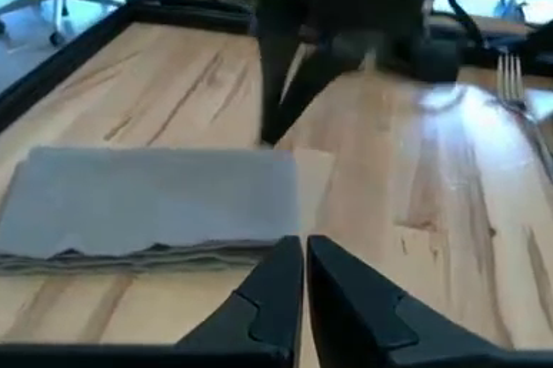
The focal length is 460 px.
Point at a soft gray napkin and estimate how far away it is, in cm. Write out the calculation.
Position in the image: (146, 207)
Edge pixels: (2, 210), (296, 205)
Apparent size = sqrt((296 - 2)**2 + (210 - 205)**2) = 294 px
Actual size ~ 23.0 cm
Distance = focal length * actual size / apparent size = 460 * 23.0 / 294 = 36.0 cm
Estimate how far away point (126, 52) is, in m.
0.584
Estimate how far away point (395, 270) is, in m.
0.337
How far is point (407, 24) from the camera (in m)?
0.240
